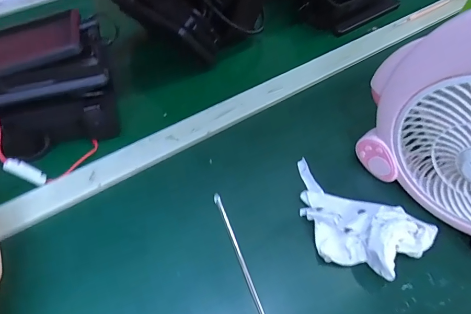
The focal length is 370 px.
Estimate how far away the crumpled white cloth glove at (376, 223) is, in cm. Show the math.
Edges: (297, 164), (437, 235)
Actual size ≈ 19.0 cm
Size in pixels = sqrt((437 - 297)^2 + (235 - 164)^2) = 157 px
Depth = focal length * actual size / size in pixels = 370 * 19.0 / 157 = 44.8 cm
